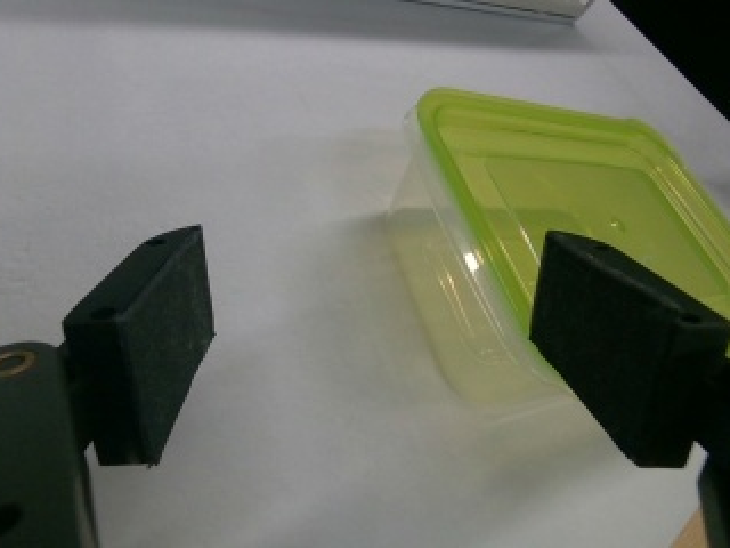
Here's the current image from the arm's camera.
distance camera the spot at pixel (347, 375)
6.0 inches, roughly.
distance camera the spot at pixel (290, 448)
5.2 inches, roughly.
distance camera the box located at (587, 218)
7.4 inches, roughly.
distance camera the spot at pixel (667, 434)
3.2 inches, roughly.
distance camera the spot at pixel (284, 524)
4.8 inches, roughly.
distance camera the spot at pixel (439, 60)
11.5 inches, roughly.
